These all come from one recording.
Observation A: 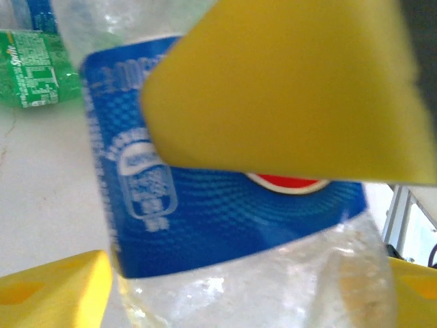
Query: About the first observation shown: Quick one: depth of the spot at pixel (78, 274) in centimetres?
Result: 8 cm
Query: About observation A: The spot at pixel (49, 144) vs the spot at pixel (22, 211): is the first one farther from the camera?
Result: yes
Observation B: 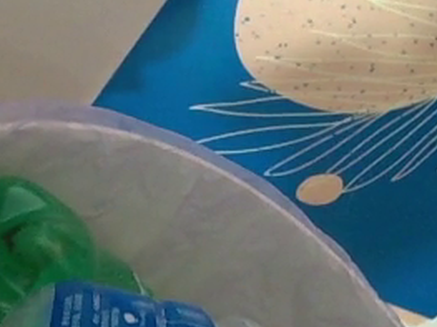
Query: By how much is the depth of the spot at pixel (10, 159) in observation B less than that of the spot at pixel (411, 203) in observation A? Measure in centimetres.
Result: 35 cm
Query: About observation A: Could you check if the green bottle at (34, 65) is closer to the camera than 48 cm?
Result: yes
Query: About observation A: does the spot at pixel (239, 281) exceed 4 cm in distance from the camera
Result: yes
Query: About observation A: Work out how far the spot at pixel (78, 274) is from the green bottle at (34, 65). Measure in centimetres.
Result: 20 cm
